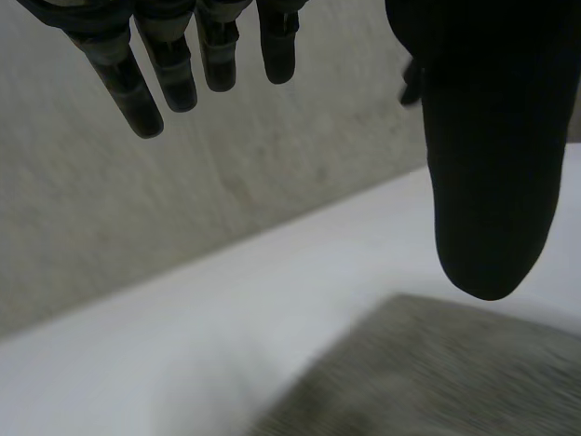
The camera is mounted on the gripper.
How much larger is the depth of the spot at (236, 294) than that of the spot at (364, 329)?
Roughly 18.4 cm
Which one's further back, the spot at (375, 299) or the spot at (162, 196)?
The spot at (162, 196)
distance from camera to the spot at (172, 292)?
Roughly 61.7 cm
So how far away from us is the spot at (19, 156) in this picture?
Roughly 55.5 cm
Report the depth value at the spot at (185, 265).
Roughly 66.1 cm
